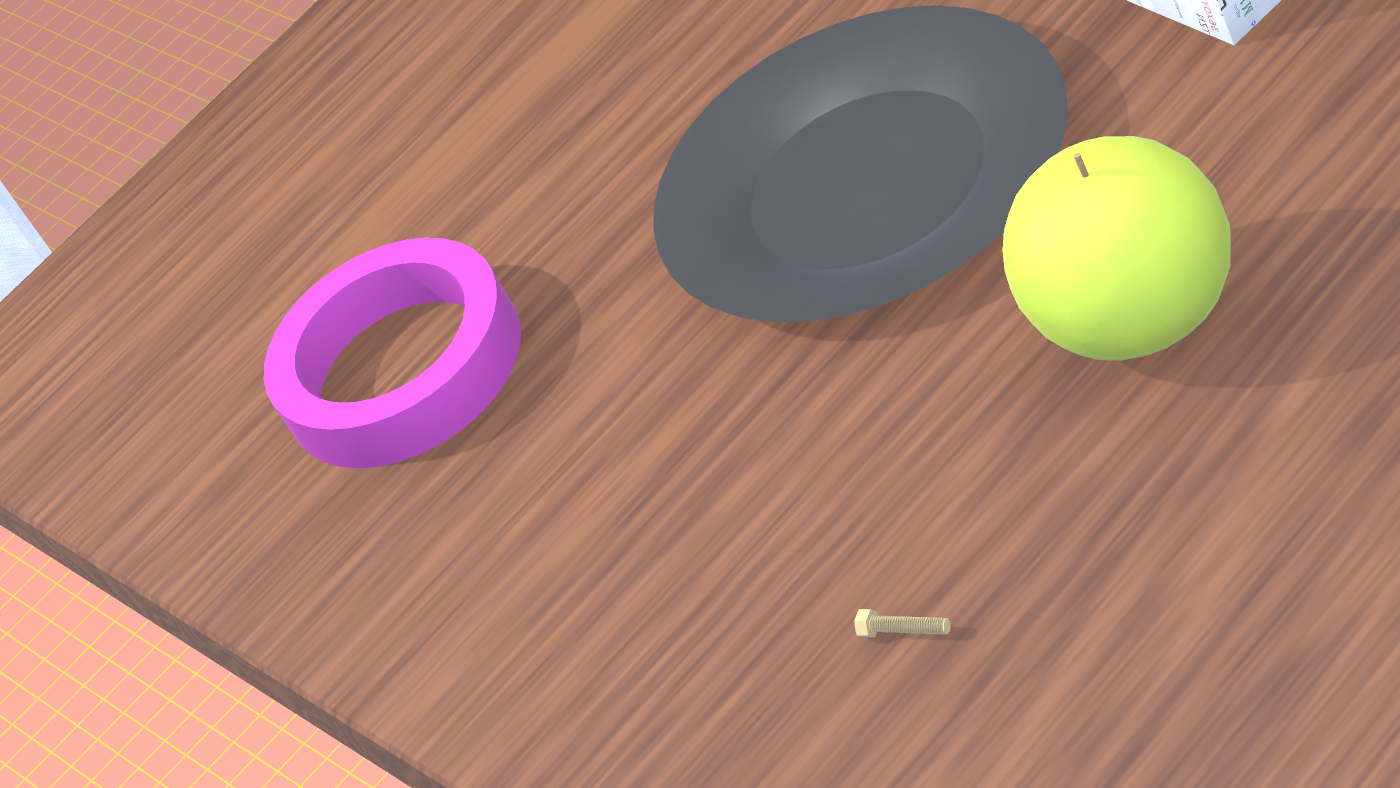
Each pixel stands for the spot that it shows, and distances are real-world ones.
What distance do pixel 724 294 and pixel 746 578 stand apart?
5.46 inches

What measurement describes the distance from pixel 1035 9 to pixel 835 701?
0.35 metres

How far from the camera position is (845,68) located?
145.6 cm

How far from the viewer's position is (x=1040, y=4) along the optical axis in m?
1.45

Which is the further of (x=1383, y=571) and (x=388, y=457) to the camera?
(x=388, y=457)

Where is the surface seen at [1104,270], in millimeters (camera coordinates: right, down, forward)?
(142, -43, 1244)

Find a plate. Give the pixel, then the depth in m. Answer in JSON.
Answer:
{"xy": [858, 163], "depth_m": 1.422}

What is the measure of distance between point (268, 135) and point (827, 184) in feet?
1.00

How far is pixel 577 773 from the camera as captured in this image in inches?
49.71

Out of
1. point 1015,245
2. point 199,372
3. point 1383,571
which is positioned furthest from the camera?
point 199,372

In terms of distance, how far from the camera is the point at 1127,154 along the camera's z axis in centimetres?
126.0

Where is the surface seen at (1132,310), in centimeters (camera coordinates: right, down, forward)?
(15.2, -2.9, 124.9)

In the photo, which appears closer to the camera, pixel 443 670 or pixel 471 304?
pixel 443 670

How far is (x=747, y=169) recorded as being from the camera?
1.44 metres

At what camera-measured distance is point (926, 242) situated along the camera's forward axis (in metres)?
1.37

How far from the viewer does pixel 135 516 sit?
1453 mm

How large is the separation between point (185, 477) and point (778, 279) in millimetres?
265

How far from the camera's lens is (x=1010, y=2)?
1.46 meters
